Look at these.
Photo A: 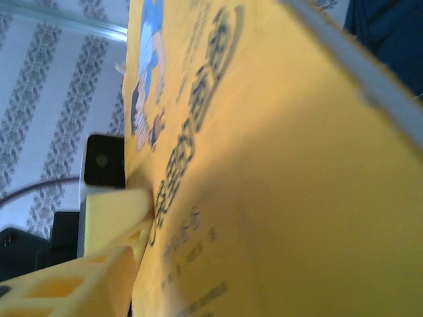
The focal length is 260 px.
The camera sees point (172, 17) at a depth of 10.8 cm.
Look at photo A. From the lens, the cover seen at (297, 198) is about 4.6 cm away.
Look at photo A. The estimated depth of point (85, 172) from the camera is 18.7 cm.
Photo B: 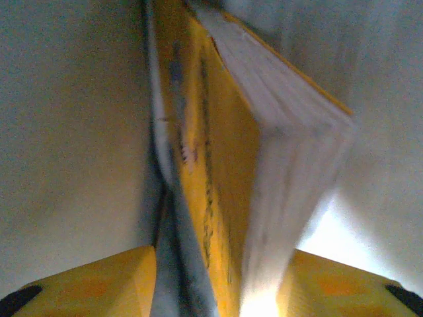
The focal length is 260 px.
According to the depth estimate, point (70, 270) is 7.1 cm from the camera.
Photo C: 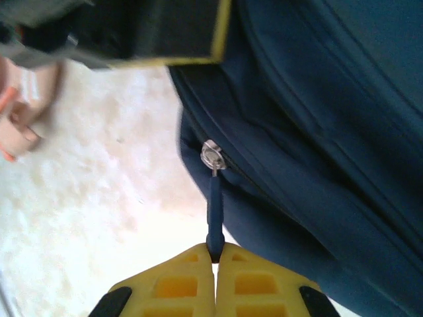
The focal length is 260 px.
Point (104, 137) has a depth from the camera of 23.9 cm.
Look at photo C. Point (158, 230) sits 20.8 cm from the camera.
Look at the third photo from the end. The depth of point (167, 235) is 9.4 cm.
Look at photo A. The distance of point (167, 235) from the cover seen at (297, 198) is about 6.1 cm.
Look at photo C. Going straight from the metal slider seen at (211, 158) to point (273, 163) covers 3.5 cm.
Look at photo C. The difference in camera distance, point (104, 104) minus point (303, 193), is 10.7 cm.
